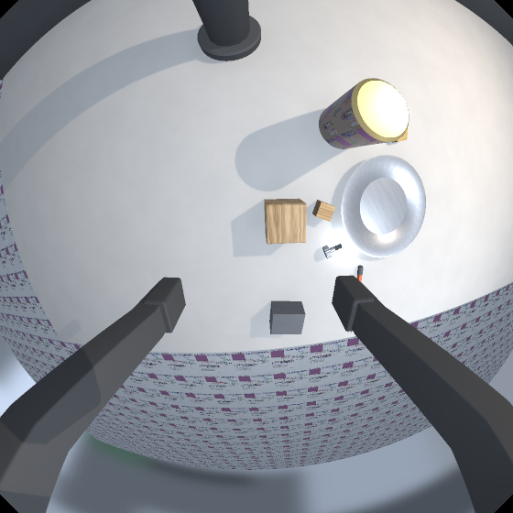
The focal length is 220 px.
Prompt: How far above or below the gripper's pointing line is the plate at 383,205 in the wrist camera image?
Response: Up: 18 mm.

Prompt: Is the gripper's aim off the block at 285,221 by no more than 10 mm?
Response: Nope.

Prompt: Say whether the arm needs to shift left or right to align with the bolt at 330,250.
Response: Right.

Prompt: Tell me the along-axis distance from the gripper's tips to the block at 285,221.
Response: 173 mm.

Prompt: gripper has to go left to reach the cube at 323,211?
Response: Nope.

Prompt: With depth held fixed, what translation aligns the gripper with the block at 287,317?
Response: Right: 46 mm, then down: 157 mm.

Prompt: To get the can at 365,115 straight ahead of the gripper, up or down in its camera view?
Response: Up.

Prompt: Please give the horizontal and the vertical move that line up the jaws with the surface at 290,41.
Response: Right: 48 mm, then up: 267 mm.

